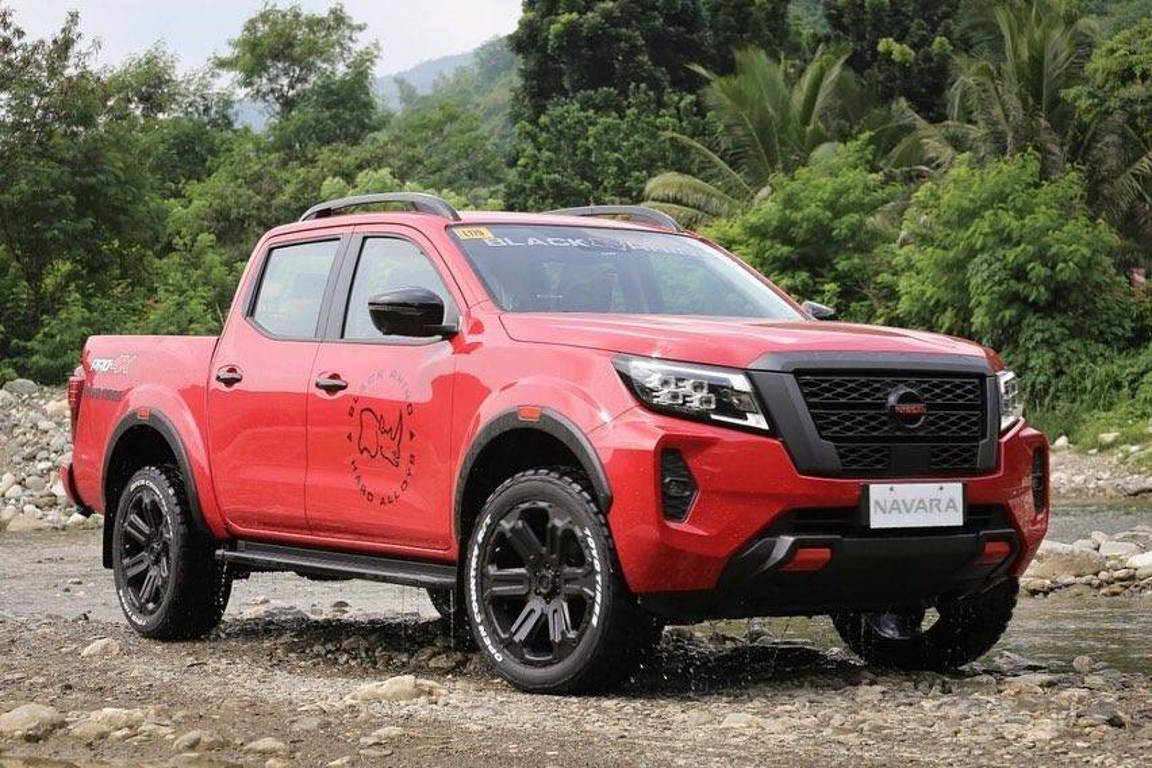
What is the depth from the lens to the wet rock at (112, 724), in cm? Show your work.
Edges: (70, 733), (146, 712)
Physical size across the line of sight ~ 26.0 cm
Apparent size = sqrt((146 - 70)**2 + (733 - 712)**2) = 79 px
Focal length ~ 1850 px
Depth = focal length * physical size / apparent size = 1850 * 26.0 / 79 = 608.9 cm
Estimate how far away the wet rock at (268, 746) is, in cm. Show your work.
Edges: (243, 748), (288, 748)
Physical size across the line of sight ~ 13.6 cm
Apparent size = 288 - 243 = 45 px
Depth = focal length * physical size / apparent size = 1850 * 13.6 / 45 = 559.1 cm
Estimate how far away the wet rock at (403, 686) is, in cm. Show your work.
Edges: (350, 697), (444, 689)
Physical size across the line of sight ~ 33.4 cm
Apparent size = sqrt((444 - 350)**2 + (697 - 689)**2) = 94 px
Depth = focal length * physical size / apparent size = 1850 * 33.4 / 94 = 657.3 cm
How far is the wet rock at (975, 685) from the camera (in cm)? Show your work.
Edges: (952, 683), (997, 683)
Physical size across the line of sight ~ 16.6 cm
Apparent size = 997 - 952 = 45 px
Depth = focal length * physical size / apparent size = 1850 * 16.6 / 45 = 682.4 cm
